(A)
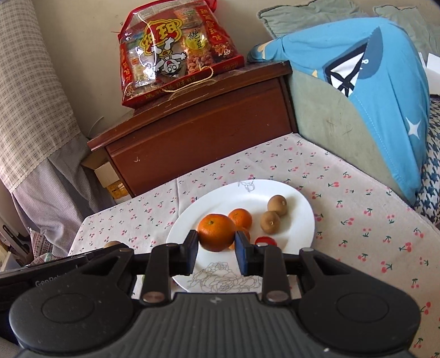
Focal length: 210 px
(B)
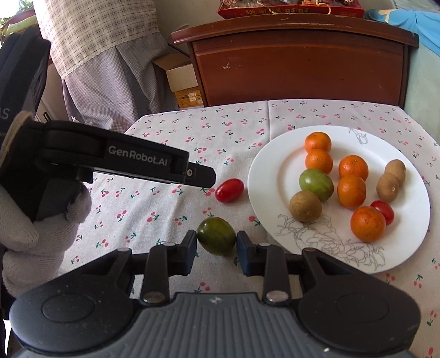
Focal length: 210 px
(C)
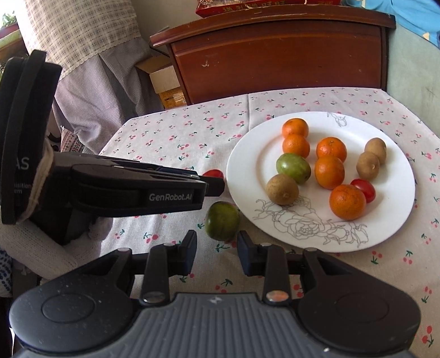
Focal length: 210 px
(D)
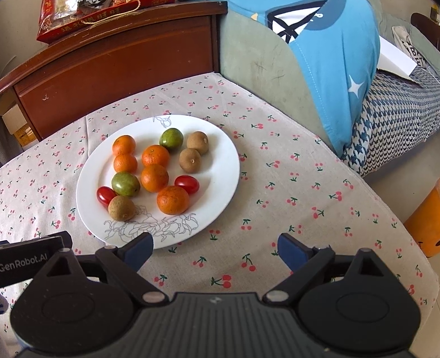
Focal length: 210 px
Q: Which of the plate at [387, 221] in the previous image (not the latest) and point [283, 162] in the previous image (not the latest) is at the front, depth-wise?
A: the plate at [387, 221] in the previous image (not the latest)
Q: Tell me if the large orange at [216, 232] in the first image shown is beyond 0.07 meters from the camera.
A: yes
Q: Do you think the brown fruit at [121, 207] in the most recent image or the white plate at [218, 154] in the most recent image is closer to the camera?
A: the brown fruit
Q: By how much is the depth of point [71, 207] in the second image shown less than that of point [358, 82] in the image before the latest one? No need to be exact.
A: 0.21 meters
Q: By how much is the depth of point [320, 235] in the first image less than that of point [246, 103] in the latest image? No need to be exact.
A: 0.12 meters
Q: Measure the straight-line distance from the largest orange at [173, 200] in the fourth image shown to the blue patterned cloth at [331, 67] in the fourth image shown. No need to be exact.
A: 0.23 meters
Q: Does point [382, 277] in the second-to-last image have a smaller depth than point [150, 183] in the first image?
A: yes
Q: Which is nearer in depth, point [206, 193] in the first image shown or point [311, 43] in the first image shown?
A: point [311, 43] in the first image shown
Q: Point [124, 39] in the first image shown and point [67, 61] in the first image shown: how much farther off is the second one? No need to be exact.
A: 0.08 meters
